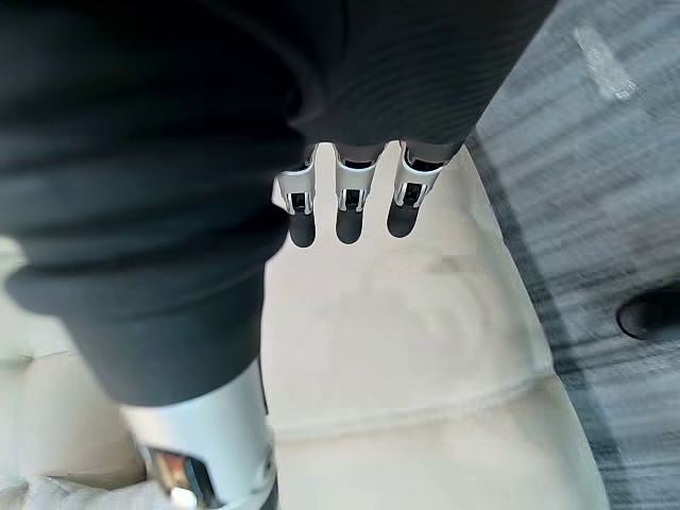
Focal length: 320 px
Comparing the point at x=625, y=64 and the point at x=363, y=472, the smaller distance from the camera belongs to the point at x=363, y=472.
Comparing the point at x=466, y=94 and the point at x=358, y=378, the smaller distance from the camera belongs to the point at x=466, y=94.
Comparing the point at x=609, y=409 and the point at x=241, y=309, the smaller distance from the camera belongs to the point at x=241, y=309.
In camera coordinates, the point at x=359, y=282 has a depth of 0.294 m.
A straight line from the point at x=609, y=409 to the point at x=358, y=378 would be 0.452 m long.
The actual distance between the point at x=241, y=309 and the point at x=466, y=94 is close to 0.065 m.
